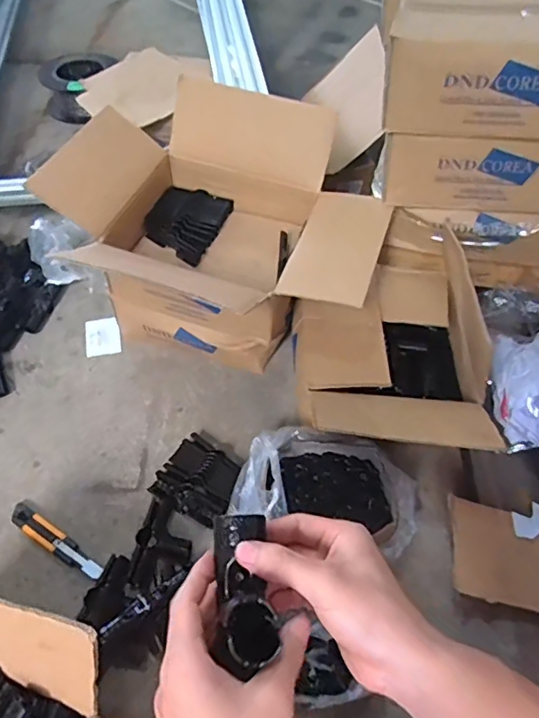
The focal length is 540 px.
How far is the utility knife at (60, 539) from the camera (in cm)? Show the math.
Edges: (13, 509), (101, 576)
Physical size parallel to the image plane ≈ 17.1 cm
Size in pixels = √((101 - 13)² + (576 - 509)²) = 111 px
Depth = focal length · physical size / size in pixels = 540 · 17.1 / 111 = 83.2 cm
